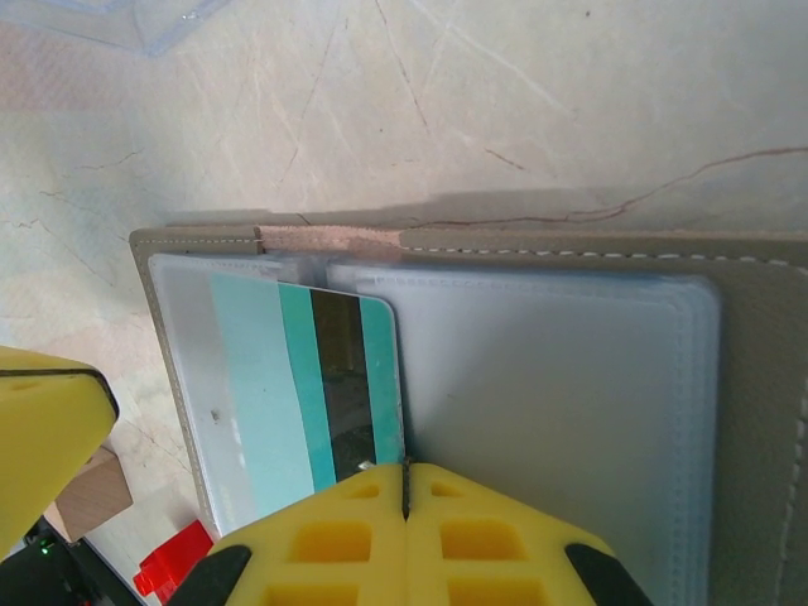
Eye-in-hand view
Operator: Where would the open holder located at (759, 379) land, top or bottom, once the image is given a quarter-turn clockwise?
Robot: Bottom
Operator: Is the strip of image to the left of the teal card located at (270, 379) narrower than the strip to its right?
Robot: Yes
